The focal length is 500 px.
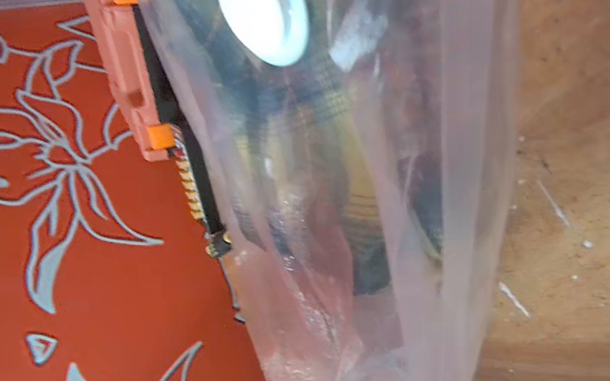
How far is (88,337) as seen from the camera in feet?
2.644

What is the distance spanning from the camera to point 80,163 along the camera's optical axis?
34.38 inches

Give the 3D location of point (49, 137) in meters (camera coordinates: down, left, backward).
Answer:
(-0.068, 0.363, -0.876)

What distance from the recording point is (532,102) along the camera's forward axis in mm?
162

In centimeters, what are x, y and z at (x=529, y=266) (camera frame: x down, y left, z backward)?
(2.8, -8.9, -18.3)

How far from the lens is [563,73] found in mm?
147

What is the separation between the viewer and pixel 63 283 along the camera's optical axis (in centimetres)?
82.1

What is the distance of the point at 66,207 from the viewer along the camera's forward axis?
85.2cm

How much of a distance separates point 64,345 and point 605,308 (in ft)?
2.608

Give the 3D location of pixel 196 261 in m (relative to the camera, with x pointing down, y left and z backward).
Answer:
(0.109, 0.164, -0.867)

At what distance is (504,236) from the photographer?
192 mm

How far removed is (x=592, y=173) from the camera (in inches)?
5.68

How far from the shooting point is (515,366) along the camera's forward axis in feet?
0.678
